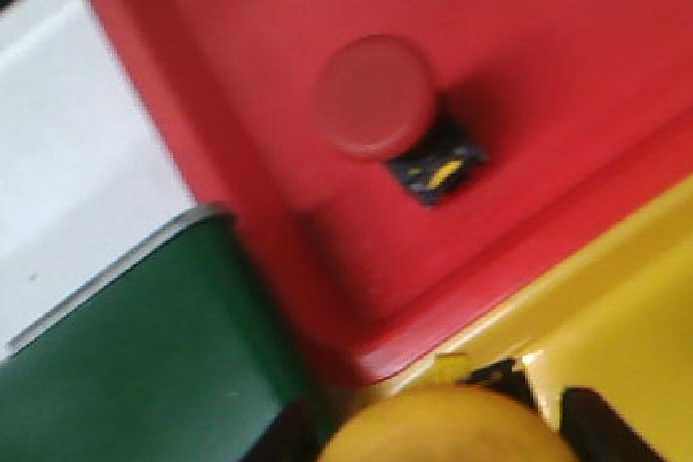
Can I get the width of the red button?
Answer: around 0.036 m
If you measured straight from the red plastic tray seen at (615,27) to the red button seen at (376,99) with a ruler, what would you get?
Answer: around 0.112 m
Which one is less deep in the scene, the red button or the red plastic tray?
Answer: the red button
